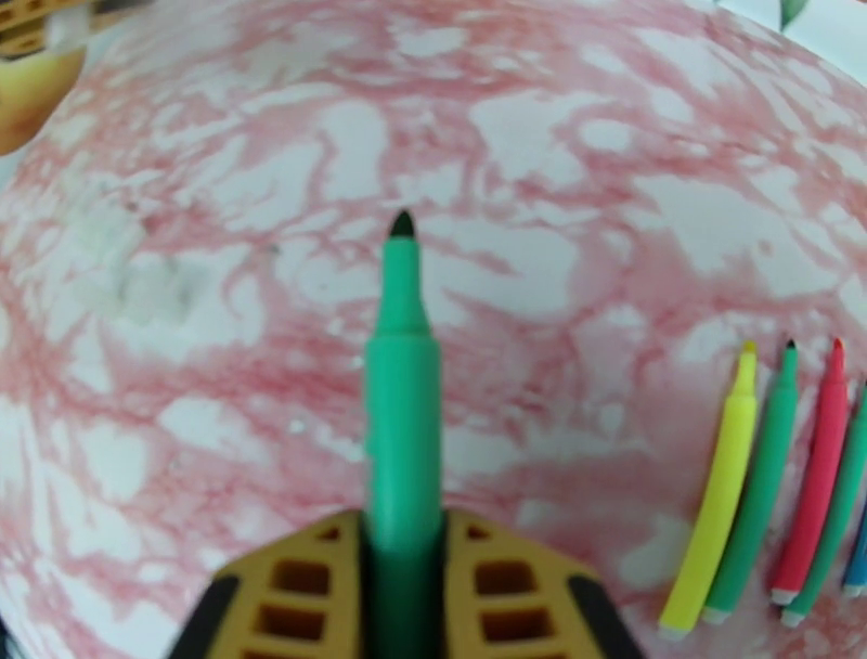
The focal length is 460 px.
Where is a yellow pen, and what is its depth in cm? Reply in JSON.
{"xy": [724, 488], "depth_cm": 12.6}
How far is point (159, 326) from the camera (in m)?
0.21
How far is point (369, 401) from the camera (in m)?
0.08
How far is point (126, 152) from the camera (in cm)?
28.6
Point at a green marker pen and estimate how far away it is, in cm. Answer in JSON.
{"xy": [404, 520], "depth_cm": 7.3}
